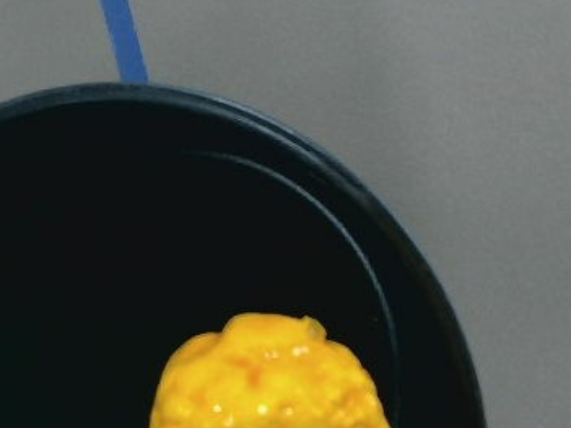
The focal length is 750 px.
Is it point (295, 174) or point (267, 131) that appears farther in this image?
point (295, 174)

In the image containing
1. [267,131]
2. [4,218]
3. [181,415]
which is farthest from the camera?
[4,218]

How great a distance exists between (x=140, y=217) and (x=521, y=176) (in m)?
0.127

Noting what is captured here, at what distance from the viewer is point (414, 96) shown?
10.27 inches

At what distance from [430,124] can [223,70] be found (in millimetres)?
73

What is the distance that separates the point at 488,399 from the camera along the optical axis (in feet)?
0.857

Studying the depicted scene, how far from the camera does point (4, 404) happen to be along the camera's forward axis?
0.829 feet

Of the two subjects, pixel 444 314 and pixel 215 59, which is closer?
pixel 444 314

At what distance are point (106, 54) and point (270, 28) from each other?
0.060 m

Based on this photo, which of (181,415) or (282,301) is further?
(282,301)

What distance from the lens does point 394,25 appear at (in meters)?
0.261

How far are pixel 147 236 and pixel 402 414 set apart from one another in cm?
9.9

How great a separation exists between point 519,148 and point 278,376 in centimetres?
13.6

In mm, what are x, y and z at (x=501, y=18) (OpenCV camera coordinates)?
(72, -66, 259)

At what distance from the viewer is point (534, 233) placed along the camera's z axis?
26.0 cm

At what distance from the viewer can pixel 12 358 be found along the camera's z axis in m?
0.254

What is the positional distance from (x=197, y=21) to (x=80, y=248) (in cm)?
9.0

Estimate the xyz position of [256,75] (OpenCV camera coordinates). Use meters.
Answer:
(-0.010, -0.048, 0.263)

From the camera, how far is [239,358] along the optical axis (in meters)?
0.166

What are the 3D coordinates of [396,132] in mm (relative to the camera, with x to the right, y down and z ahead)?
(37, -28, 261)

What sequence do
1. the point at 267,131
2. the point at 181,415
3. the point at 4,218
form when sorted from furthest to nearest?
the point at 4,218, the point at 267,131, the point at 181,415

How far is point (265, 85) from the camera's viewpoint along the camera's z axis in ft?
0.861

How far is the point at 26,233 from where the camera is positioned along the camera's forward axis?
253 millimetres
